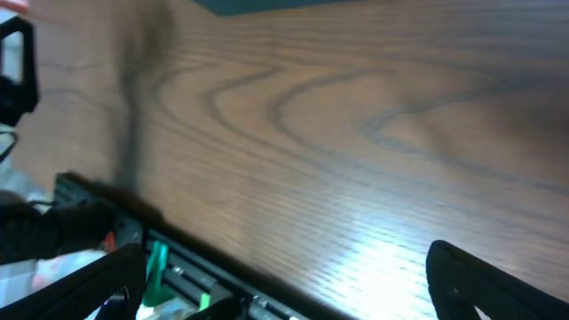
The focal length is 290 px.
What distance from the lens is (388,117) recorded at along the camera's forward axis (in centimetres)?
22.4

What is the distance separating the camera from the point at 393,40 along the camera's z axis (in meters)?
0.224

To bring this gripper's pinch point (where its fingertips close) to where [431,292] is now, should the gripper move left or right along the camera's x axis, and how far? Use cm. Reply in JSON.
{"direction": "right", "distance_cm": 4.8}

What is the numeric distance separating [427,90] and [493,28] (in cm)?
5.4

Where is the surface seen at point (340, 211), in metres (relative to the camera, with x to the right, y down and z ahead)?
(0.049, 0.044, 0.243)

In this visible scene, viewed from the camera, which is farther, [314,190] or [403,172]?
[314,190]

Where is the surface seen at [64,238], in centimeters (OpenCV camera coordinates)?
(-26.5, 9.8, 34.8)

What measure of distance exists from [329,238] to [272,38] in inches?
7.86

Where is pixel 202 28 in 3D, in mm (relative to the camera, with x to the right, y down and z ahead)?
(-96, -157, 346)

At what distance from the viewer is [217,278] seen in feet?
0.969

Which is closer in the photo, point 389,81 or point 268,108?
point 389,81

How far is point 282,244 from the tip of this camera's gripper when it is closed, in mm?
185

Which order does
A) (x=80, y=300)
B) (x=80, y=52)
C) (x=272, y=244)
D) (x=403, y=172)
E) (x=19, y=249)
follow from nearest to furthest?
(x=80, y=300) → (x=403, y=172) → (x=272, y=244) → (x=19, y=249) → (x=80, y=52)

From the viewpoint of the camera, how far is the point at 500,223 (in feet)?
0.604

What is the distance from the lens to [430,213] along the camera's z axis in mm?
206

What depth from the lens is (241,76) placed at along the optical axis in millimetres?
309

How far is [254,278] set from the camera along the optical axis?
287mm

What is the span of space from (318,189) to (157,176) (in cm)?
23.7

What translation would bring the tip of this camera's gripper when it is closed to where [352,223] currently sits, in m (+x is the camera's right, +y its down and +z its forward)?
(0.058, 0.019, 0.142)

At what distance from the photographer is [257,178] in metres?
0.293

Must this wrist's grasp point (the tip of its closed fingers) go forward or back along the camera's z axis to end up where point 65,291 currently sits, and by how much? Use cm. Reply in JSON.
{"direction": "back", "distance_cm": 3.0}

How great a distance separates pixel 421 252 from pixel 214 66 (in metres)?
0.279

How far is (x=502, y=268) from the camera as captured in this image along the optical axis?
18.2 cm

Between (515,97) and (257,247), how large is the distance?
9.50 inches

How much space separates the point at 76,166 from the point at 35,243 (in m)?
0.240

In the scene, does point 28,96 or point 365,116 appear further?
point 28,96

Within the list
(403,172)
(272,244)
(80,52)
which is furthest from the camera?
(80,52)
